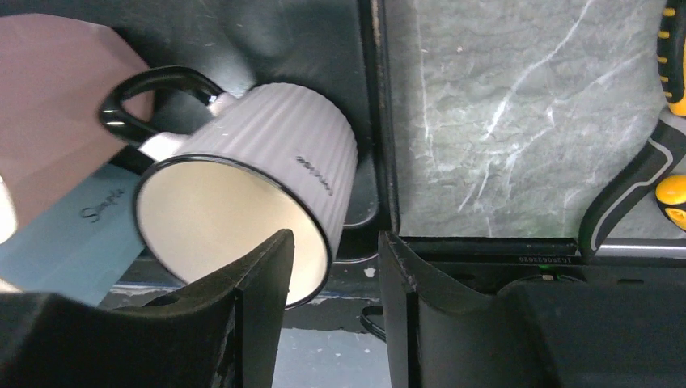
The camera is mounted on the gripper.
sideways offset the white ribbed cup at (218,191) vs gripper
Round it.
left 5 cm
